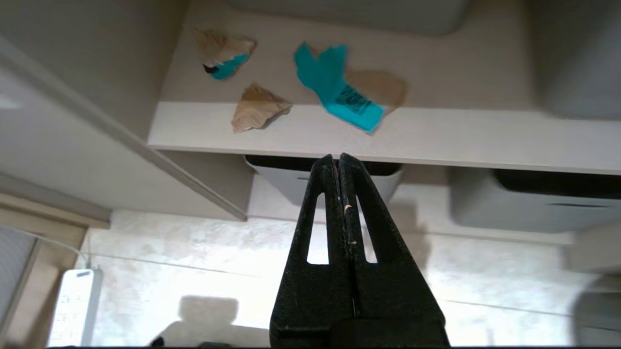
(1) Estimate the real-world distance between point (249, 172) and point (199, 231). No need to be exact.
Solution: 8 in
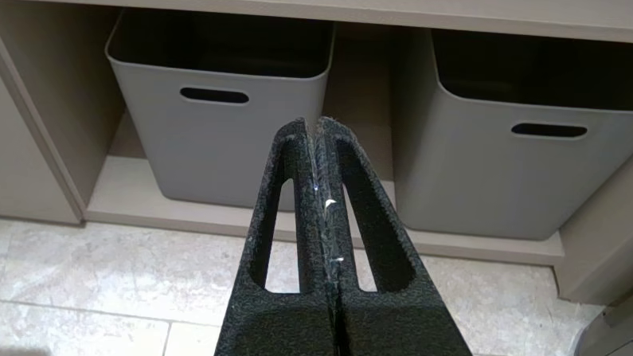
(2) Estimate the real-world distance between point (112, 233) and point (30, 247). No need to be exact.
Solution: 5 in
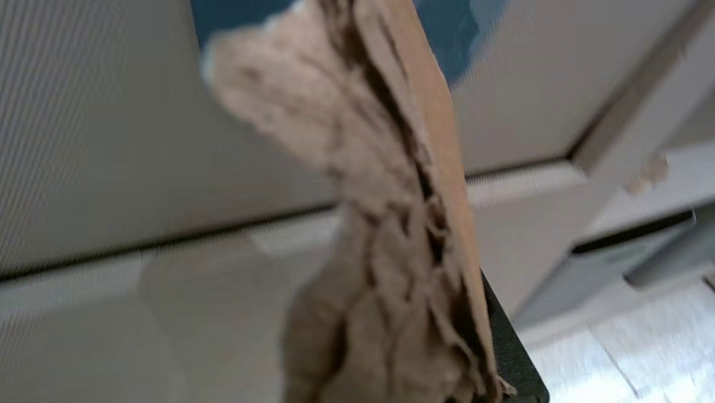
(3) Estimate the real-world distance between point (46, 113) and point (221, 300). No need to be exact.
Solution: 4 in
